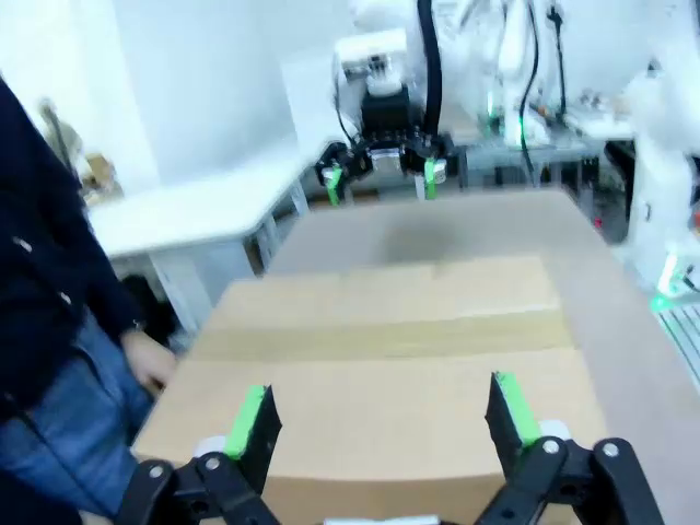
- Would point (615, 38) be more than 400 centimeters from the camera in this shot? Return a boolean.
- False
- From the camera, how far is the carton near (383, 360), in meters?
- 0.311 meters.
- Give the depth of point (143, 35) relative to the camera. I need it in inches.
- 53.7 inches.
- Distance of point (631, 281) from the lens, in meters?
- 0.467 meters.
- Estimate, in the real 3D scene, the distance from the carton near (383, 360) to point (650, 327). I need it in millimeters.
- 350 millimeters.
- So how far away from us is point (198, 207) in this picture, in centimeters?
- 116.8 centimeters.
